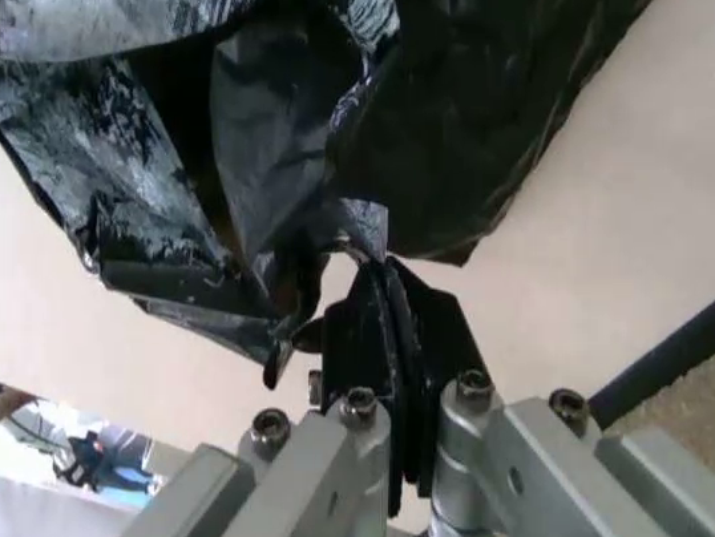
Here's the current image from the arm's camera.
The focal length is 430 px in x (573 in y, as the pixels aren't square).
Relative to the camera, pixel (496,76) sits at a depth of 27.3 cm.
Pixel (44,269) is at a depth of 44.7 cm.
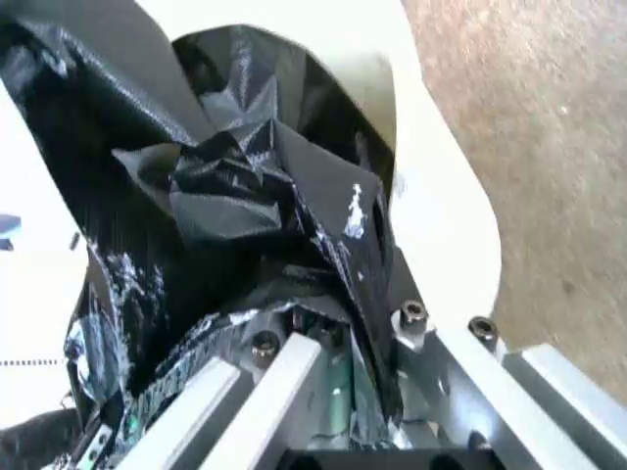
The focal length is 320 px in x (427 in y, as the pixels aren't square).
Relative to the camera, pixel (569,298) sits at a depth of 29.2 cm.
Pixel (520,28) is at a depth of 36.4 cm.
